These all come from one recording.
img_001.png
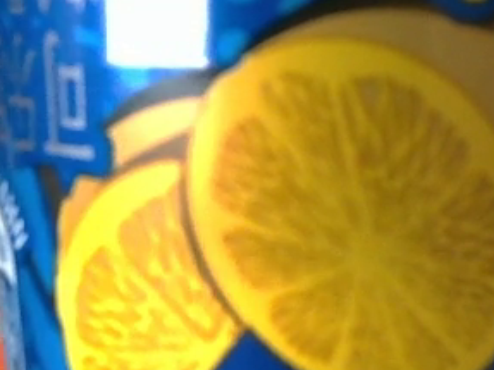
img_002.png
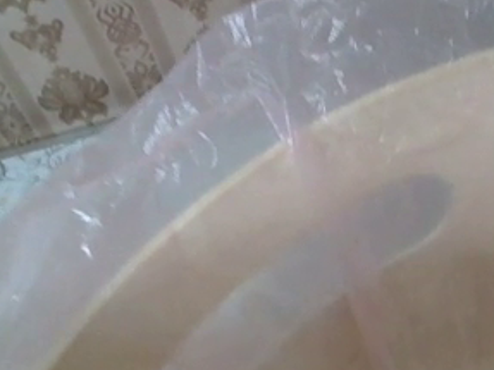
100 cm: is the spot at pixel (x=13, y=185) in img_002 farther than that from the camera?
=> nope
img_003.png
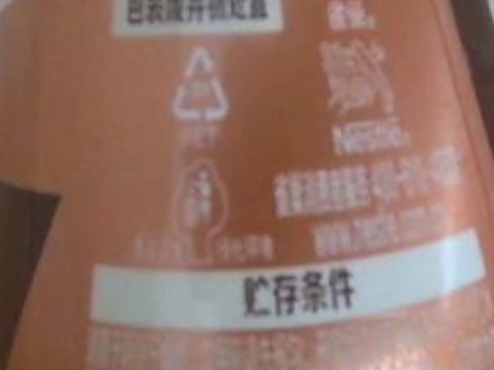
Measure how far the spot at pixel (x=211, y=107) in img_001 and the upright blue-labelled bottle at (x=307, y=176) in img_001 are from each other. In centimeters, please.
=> approx. 0.8 cm
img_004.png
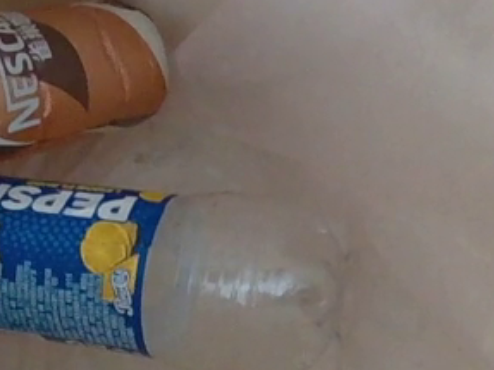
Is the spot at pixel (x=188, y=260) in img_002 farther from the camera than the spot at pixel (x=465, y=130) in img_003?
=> yep
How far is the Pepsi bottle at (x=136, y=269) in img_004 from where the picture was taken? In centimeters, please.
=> approx. 21.0 cm
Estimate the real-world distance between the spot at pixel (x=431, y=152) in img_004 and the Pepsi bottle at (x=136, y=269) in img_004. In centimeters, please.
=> approx. 9.5 cm
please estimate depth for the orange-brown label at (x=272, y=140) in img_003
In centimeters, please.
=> approx. 5.5 cm
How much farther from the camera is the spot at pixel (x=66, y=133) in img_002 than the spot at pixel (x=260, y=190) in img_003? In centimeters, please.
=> 61.8 cm
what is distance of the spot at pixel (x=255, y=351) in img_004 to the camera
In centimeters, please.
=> approx. 21.6 cm
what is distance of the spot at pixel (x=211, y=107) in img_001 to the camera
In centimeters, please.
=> approx. 4.6 cm
